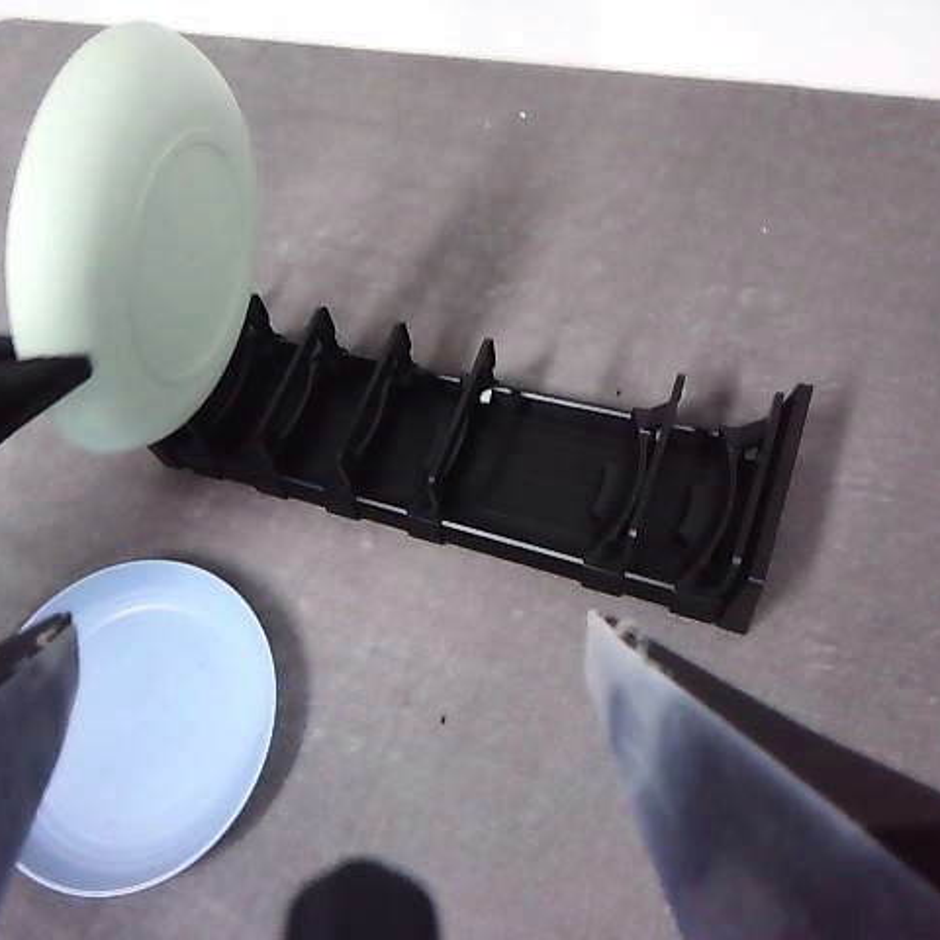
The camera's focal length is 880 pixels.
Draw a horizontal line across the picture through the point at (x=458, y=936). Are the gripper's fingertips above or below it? above
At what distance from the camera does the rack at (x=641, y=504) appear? approximately 479 millimetres
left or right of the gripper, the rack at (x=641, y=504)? right
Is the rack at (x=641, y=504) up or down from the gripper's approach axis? down
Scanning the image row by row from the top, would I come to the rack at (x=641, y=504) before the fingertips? yes
